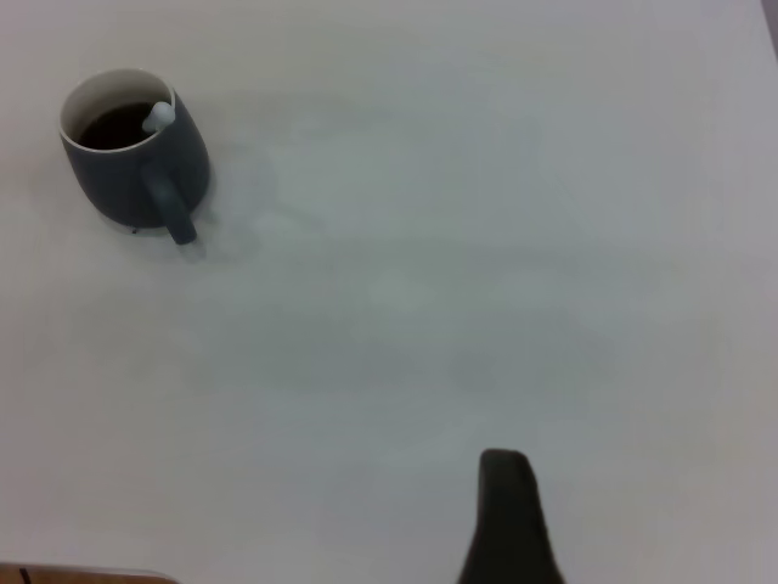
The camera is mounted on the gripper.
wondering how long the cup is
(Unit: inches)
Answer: 5.3 in
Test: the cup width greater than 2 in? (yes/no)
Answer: Yes
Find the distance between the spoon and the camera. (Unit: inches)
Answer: 19.9 in
